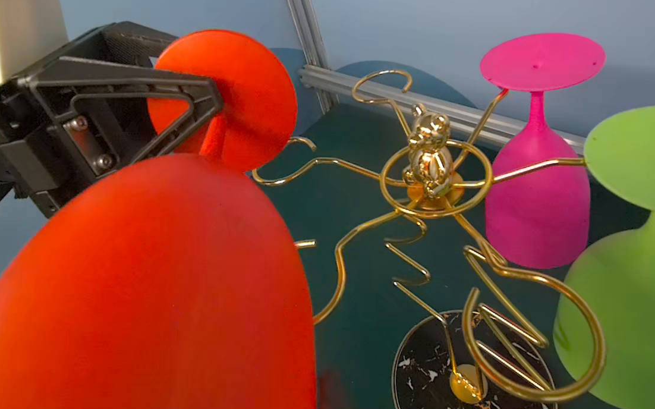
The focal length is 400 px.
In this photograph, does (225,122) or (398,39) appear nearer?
(225,122)

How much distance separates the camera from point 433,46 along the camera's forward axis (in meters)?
0.641

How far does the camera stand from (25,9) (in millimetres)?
166

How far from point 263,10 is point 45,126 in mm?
678

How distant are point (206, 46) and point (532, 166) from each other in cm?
24.1

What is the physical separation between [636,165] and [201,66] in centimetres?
21.5

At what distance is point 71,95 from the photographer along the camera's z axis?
174 mm

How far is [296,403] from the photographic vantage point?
6.9 centimetres

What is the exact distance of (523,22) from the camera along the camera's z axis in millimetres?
517

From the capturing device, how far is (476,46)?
589mm

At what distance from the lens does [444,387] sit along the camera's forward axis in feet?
1.446

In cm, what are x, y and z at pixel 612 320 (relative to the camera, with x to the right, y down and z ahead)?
(17.0, 6.4, 25.7)

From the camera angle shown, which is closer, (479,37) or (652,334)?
(652,334)

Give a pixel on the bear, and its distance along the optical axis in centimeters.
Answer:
(428, 145), 23.3 centimeters

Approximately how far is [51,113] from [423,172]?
0.644 feet

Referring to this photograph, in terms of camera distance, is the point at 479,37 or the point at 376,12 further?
the point at 376,12

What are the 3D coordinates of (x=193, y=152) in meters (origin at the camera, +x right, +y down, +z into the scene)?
(-0.065, -0.024, 0.190)

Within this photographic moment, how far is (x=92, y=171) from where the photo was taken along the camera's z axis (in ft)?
0.613
